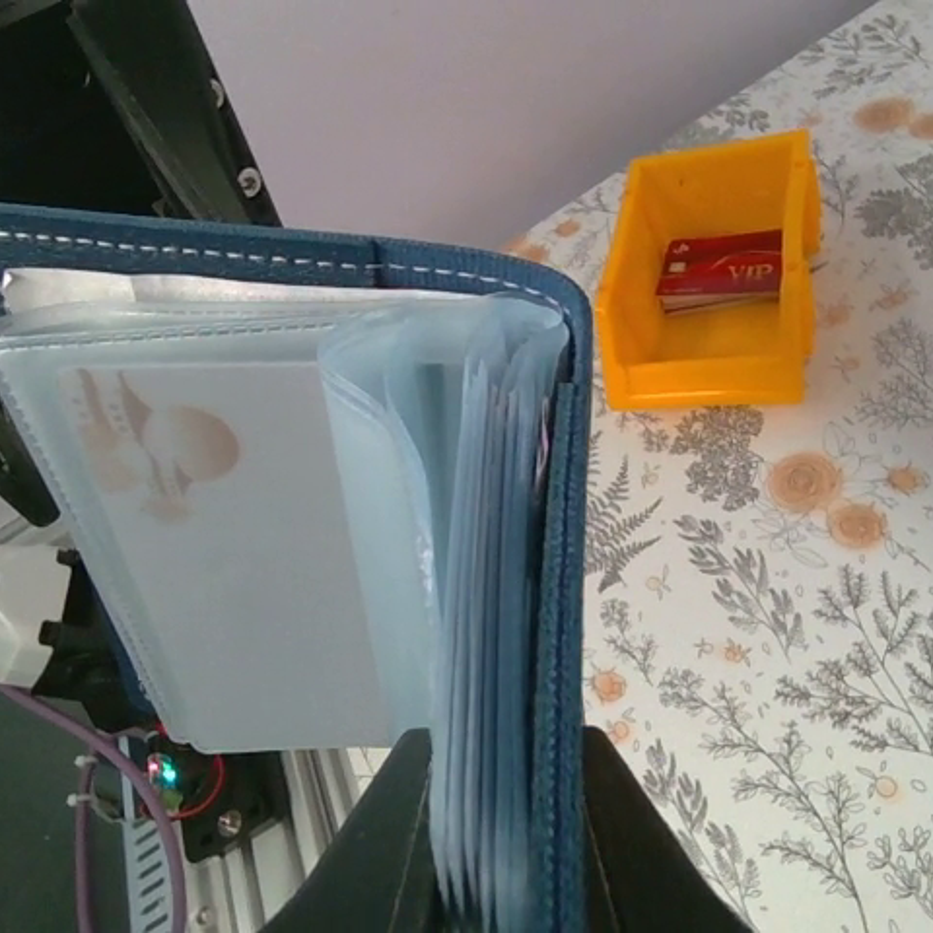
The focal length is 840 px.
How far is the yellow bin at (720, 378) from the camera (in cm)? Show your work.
Actual size ≈ 12.2 cm
Opposite edges: (605, 274), (809, 266)
Apparent size = √((809 - 605)² + (274 - 266)²) = 204 px
Depth = focal length · actual size / apparent size = 840 · 12.2 / 204 = 50.2 cm
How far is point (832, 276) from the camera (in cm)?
55.8
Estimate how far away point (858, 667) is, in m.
0.417
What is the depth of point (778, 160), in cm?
54.2
